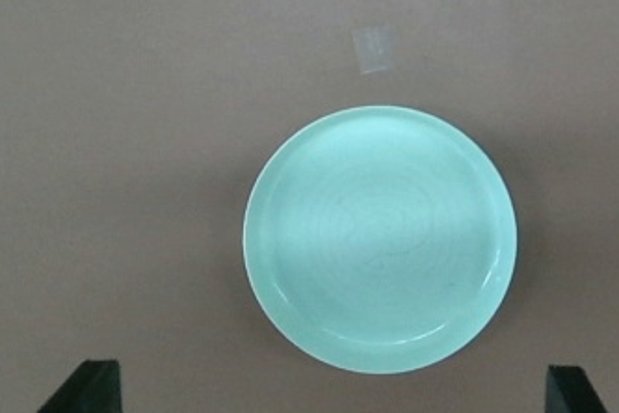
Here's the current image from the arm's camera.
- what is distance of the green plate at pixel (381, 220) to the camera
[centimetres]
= 50.0
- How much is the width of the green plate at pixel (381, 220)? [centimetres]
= 18.5
